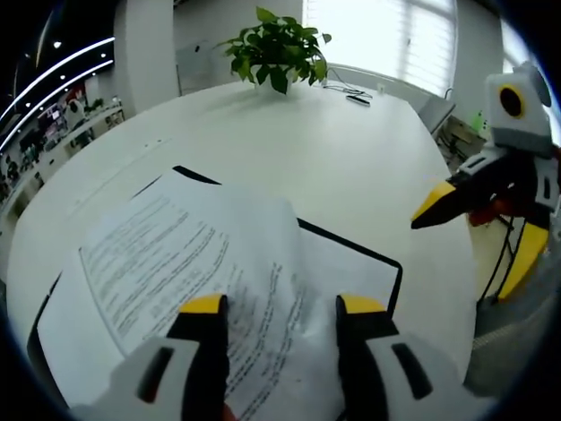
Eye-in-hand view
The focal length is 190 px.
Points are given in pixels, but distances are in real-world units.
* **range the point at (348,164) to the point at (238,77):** 2659 mm.
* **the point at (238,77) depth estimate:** 2115 mm.
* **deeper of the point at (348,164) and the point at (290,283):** The point at (348,164).
